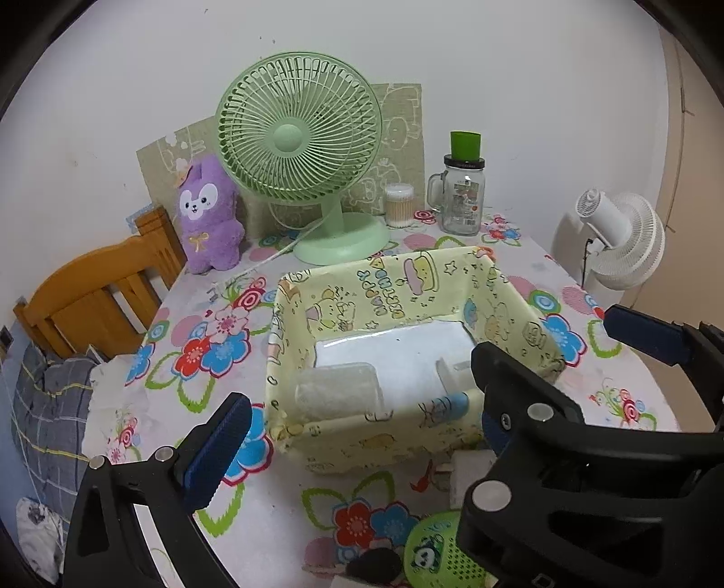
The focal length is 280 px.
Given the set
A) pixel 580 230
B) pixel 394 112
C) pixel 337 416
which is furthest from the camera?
pixel 580 230

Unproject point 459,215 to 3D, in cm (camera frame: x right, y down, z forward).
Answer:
(16.5, -17.6, 44.8)

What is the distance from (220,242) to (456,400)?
1.527ft

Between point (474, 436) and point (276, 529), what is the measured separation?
0.583 ft

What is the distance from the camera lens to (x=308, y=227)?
494 millimetres

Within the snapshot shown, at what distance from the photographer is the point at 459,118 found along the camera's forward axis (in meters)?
0.450

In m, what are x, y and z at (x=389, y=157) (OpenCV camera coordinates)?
(0.050, -0.322, 0.498)

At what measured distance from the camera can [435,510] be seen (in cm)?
17.4

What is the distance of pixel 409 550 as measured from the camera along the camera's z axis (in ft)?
0.482

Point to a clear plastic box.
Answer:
[337,393]

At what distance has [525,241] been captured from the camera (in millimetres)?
450

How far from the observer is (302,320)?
0.265 metres

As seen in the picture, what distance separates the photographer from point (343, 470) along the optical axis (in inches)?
7.62

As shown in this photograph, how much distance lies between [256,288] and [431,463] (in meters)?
0.351

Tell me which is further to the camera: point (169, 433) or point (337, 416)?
point (169, 433)

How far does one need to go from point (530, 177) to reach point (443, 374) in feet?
1.990

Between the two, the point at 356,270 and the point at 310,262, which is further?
the point at 310,262

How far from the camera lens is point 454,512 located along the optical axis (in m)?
0.165
